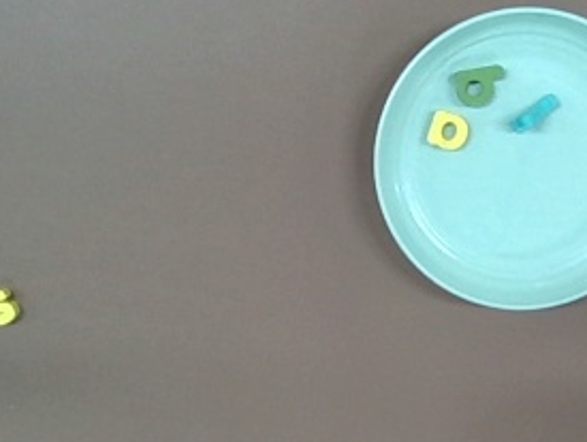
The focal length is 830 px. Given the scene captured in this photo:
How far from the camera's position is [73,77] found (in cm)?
58.7

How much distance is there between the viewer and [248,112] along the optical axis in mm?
574

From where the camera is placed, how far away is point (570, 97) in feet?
1.75

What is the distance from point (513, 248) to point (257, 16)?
0.759ft

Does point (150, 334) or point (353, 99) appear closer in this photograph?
point (353, 99)

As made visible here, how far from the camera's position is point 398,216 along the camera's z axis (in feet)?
1.80

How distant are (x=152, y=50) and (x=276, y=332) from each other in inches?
8.23

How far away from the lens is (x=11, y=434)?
643mm

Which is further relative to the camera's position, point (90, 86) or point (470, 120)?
point (90, 86)

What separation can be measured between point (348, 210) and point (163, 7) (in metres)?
0.18

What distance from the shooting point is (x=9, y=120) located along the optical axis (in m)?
0.60

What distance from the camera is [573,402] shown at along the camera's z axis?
1.889 ft

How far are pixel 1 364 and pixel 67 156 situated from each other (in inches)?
6.36

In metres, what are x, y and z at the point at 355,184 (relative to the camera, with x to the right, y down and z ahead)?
(0.044, -0.025, 0.572)

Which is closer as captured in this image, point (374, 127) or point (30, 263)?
point (374, 127)

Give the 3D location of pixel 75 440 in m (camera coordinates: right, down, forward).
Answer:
(-0.158, 0.163, 0.637)

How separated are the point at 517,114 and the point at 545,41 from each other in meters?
0.05

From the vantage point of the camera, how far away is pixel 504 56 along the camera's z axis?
533mm

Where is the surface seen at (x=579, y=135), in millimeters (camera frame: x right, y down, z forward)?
(192, -58, 537)

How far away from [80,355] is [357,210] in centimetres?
22.8

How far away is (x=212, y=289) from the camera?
600 mm
